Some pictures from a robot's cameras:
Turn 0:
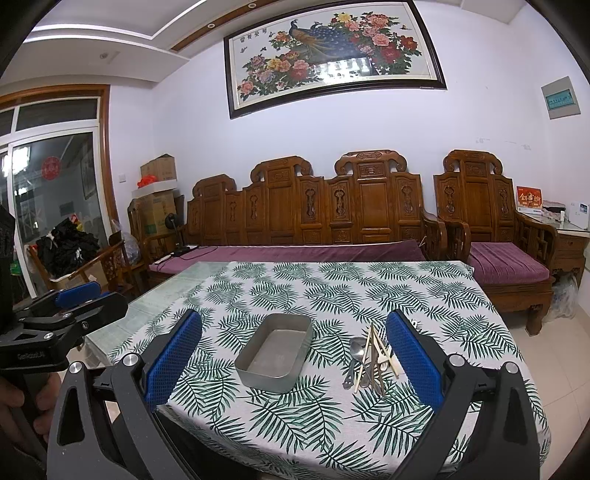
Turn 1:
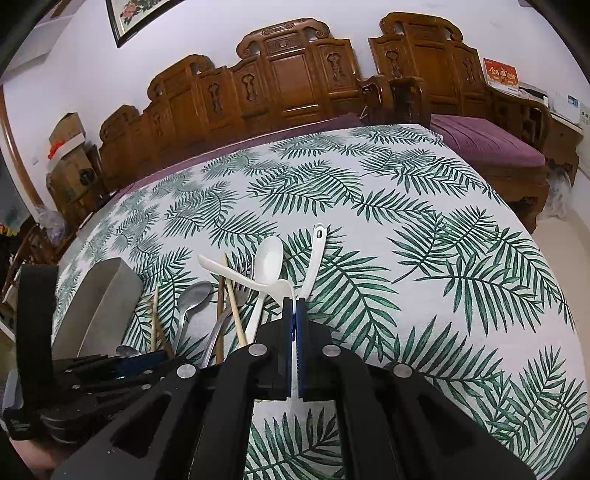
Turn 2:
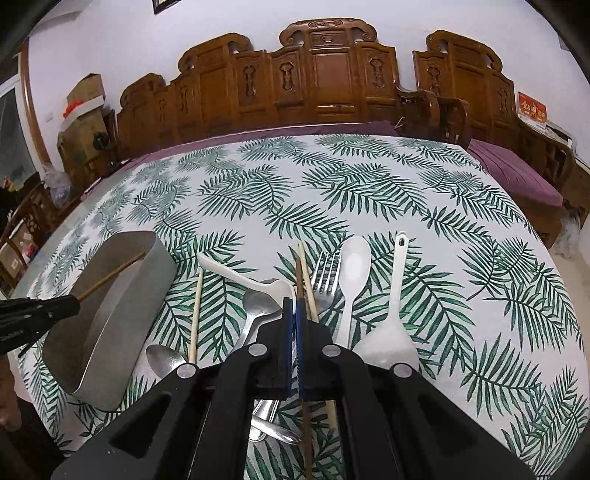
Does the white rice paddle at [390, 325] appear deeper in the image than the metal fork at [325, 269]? no
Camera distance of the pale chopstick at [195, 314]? 0.204 m
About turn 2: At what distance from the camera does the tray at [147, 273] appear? 0.199 m
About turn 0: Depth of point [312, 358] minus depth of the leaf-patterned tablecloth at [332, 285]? -0.330 m
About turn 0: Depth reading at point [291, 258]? 1.451 m
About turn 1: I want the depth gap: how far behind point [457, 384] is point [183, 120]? 1.053 m
